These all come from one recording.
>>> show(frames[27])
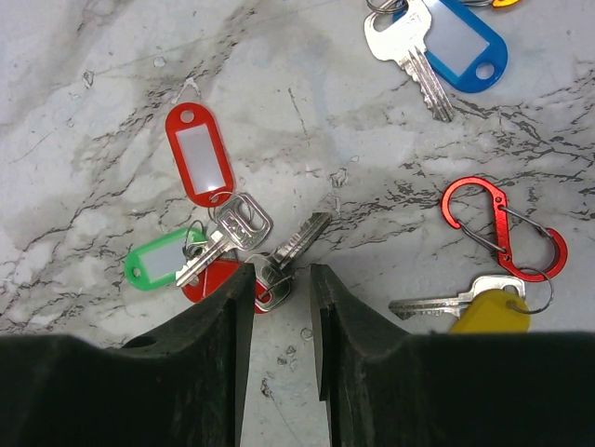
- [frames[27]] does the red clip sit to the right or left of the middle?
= right
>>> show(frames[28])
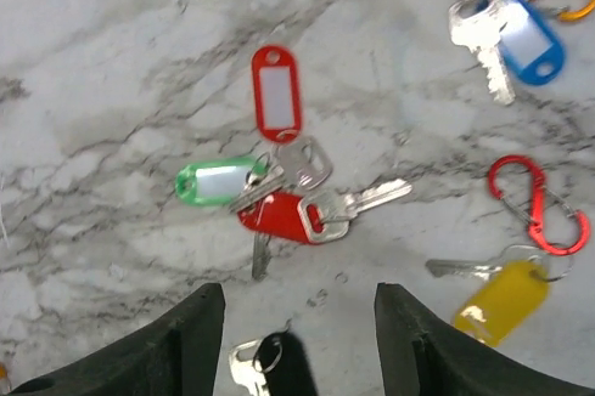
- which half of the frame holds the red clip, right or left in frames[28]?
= right
